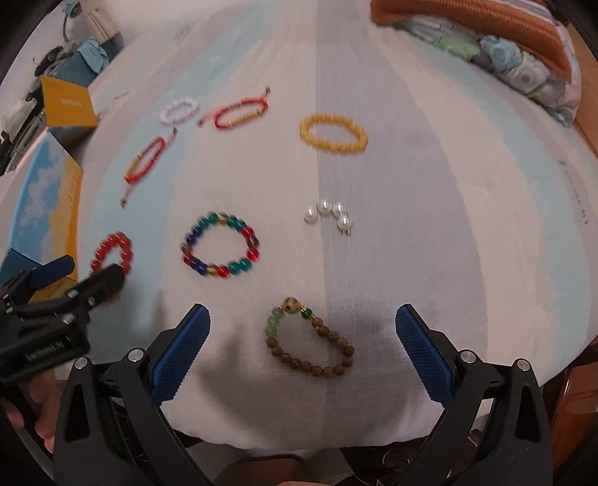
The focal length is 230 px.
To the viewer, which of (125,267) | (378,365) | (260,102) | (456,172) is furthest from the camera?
(260,102)

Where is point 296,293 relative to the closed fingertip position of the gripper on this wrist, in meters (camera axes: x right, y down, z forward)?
(-0.008, 0.000, 0.041)

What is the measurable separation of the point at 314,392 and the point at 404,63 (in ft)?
1.76

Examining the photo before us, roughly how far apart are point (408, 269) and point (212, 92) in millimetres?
365

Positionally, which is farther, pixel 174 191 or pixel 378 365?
pixel 174 191

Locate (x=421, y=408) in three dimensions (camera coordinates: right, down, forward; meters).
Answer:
(0.092, 0.131, 0.132)

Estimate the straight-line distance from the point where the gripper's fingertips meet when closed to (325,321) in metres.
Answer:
0.04

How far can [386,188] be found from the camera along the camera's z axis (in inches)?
7.85

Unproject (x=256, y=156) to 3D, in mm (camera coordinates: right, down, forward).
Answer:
(-49, -89, 218)

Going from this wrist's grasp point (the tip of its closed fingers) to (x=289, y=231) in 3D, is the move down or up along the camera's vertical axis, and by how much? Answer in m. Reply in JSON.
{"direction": "up", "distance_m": 0.046}

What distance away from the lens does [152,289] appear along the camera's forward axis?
17.4 cm

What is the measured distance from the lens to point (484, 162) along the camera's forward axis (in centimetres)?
21.3

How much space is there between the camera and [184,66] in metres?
0.37

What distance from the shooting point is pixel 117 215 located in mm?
203

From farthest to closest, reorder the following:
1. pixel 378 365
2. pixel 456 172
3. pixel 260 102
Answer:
pixel 260 102
pixel 456 172
pixel 378 365

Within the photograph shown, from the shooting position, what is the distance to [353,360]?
150 mm

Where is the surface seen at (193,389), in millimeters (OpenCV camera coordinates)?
(-91, 119, 144)

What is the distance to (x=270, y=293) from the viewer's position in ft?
0.56

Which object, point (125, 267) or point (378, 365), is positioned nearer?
point (378, 365)

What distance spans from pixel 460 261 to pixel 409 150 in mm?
128

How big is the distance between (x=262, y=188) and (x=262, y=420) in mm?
197

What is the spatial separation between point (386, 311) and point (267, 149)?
18.9cm

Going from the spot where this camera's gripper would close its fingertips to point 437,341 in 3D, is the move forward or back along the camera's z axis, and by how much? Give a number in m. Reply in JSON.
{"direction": "back", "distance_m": 0.052}

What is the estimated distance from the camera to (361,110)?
244 mm

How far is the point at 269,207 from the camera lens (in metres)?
0.20

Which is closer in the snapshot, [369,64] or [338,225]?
[338,225]

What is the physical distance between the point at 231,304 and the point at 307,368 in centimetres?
7.4
